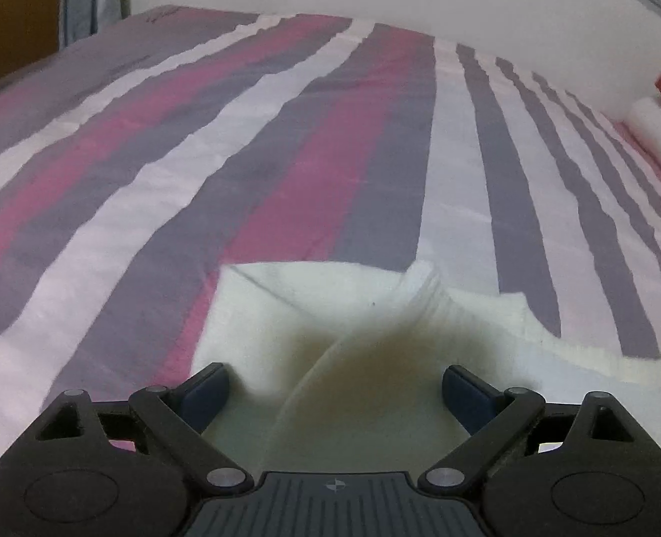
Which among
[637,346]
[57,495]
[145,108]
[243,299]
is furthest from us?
[145,108]

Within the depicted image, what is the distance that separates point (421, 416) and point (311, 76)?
435 mm

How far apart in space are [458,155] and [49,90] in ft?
1.730

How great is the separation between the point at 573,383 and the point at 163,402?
7.72 inches

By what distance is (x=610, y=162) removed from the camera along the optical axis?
0.453m

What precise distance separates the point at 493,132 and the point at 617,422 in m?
0.409

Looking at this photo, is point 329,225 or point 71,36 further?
point 71,36

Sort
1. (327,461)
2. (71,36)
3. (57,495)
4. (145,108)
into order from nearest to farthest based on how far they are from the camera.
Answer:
(57,495) → (327,461) → (145,108) → (71,36)

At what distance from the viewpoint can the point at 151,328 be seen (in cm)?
16.3

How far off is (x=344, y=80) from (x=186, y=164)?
272 mm

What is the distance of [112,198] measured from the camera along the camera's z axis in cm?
22.4

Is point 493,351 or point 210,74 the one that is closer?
point 493,351

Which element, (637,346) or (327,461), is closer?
(327,461)

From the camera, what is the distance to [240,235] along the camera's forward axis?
214mm

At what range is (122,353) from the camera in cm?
15.1

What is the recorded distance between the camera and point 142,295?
0.573 feet

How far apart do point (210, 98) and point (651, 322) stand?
0.466 m

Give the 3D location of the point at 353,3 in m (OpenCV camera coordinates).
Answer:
(0.056, -0.681, 0.781)

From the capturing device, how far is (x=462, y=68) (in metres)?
0.620

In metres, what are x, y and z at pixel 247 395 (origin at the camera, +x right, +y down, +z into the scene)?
(-0.032, 0.048, 0.133)

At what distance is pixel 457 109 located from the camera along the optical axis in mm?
435

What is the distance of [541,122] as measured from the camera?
18.99 inches

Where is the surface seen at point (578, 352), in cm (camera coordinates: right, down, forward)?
(14.8, 4.9, 18.3)
